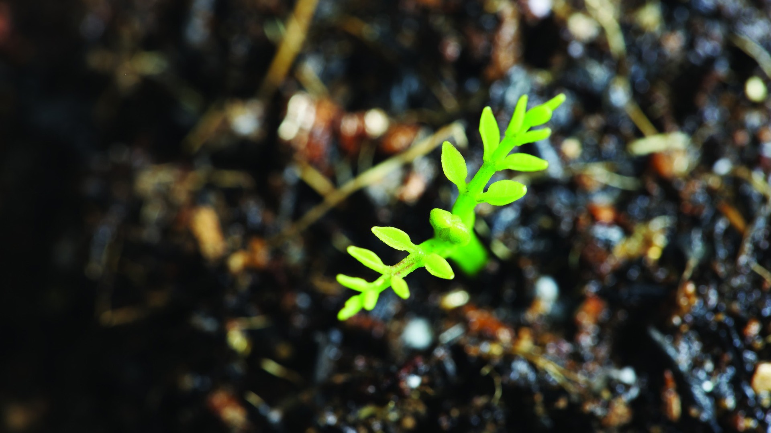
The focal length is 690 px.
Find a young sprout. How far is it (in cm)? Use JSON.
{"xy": [462, 211], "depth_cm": 6.2}
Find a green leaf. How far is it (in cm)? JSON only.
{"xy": [489, 132], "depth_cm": 6.0}
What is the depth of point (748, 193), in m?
0.072
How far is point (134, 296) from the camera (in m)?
0.086
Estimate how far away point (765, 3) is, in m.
0.079
